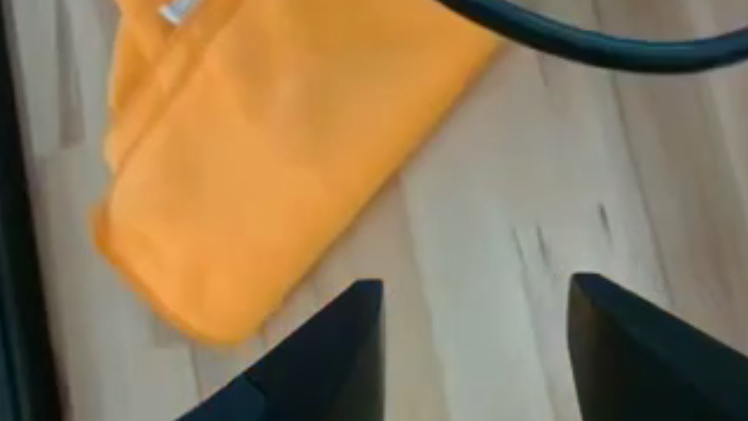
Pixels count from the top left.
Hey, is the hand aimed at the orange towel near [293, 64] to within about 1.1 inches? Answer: No.
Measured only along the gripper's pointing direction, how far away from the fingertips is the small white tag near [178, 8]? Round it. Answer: The small white tag near [178, 8]: 27 centimeters.
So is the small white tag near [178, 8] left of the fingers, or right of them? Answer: It's left for the small white tag near [178, 8].
